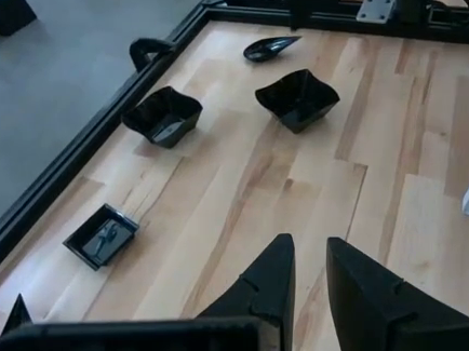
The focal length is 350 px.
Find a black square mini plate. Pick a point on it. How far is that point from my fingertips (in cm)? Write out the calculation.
Where the fingertips would meet: at (313, 251), depth: about 11.0 cm
Black square mini plate: at (106, 231), depth: about 39.6 cm
Forward = object depth - fingertip depth = 39.6 - 11.0 = 28.6 cm
Right of the fingertips: about -20.8 cm
Down from the fingertips: about 2.8 cm
Distance = sqrt(forward^2 + right^2 + down^2) = sqrt(28.6^2 + (-20.8)^2 + 2.8^2) = 35.5 cm
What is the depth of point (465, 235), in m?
0.352
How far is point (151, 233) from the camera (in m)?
0.394
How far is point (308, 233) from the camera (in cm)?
37.4
